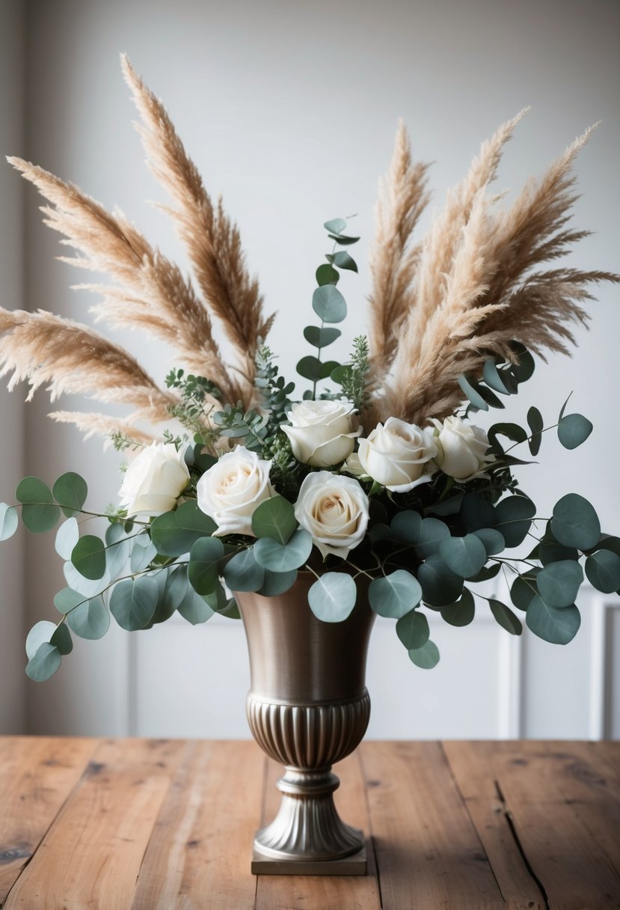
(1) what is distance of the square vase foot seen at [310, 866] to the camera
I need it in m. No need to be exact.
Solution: 1.18 metres.
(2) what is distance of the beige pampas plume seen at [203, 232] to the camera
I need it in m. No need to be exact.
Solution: 1.23 metres.
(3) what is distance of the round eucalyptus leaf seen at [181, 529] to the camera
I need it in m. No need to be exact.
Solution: 1.09 metres.
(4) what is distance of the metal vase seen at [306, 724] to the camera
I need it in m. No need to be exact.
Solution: 1.15 metres.
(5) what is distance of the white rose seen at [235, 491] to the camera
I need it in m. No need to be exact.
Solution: 1.07 metres.
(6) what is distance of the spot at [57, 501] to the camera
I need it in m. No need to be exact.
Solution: 1.13 metres.
